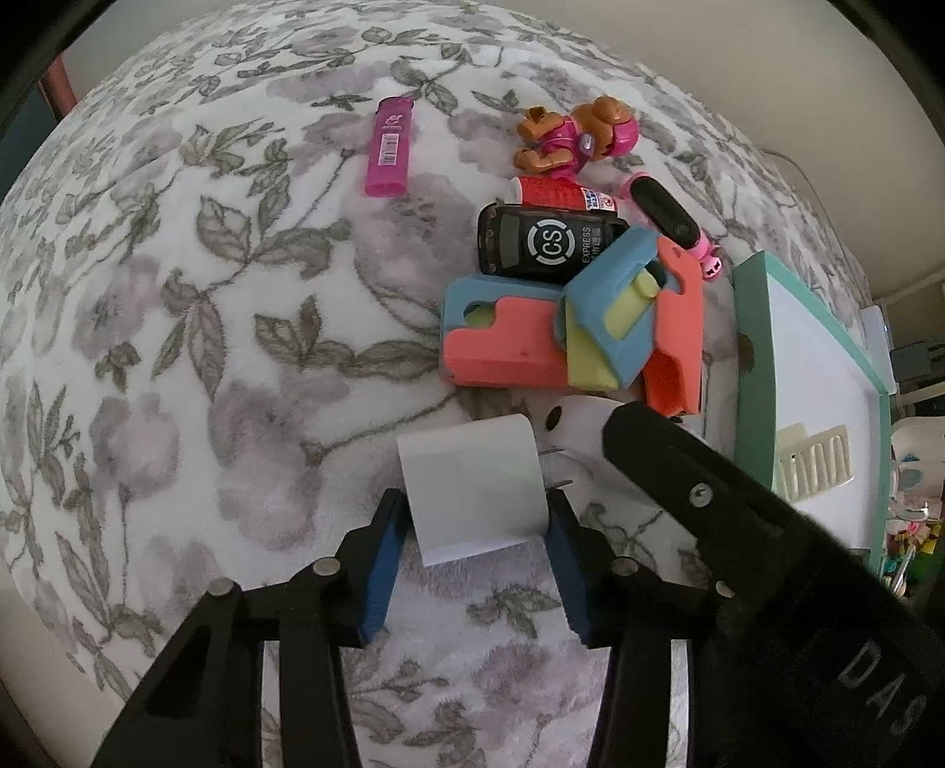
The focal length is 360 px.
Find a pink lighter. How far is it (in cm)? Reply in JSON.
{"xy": [388, 158], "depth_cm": 14.0}
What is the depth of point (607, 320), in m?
0.11
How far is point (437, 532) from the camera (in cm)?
10.1
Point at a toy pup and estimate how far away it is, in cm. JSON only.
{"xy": [602, 129], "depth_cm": 14.4}
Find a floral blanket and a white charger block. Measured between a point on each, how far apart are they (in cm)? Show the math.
Floral blanket: pixel (218, 326), depth: about 12.3 cm
White charger block: pixel (473, 484), depth: about 10.4 cm
Gap in the image plane: about 12.1 cm
Depth gap = 12.3 - 10.4 = 1.9 cm
Straight-line distance = sqrt(gap in the image plane^2 + depth gap^2) = sqrt(12.1^2 + 1.9^2) = 12.2 cm
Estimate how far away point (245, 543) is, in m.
0.11
